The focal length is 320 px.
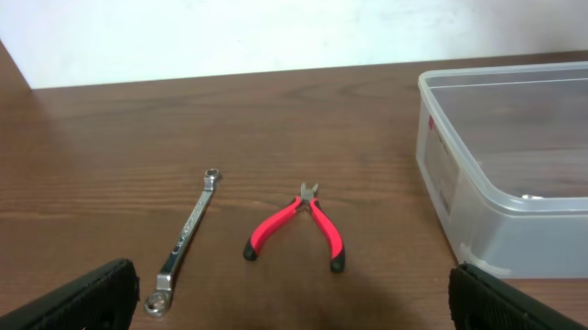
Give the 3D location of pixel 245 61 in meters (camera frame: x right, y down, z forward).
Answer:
(-0.089, -0.191, 0.593)

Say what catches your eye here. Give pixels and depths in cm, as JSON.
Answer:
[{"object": "wrench", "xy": [185, 239], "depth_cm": 29.9}, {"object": "red pliers", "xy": [327, 226], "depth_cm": 28.8}]

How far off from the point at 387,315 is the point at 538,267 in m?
0.12

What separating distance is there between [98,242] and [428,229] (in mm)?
318

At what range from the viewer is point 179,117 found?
1.631ft

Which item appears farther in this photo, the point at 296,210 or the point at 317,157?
the point at 317,157

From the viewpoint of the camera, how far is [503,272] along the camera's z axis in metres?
0.25

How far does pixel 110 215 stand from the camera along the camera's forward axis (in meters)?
0.34

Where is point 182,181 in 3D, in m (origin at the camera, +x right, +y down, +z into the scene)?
(-0.131, 0.019, 0.377)

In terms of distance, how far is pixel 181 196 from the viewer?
0.36m

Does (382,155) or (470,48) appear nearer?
(382,155)

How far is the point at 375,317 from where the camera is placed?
23.8 cm

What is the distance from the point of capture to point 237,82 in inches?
22.80

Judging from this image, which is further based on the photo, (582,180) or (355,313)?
(582,180)

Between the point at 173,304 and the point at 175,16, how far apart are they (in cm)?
47.6

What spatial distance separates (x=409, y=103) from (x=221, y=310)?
0.38 meters

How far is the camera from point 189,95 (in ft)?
1.82

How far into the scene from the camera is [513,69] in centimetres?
31.7
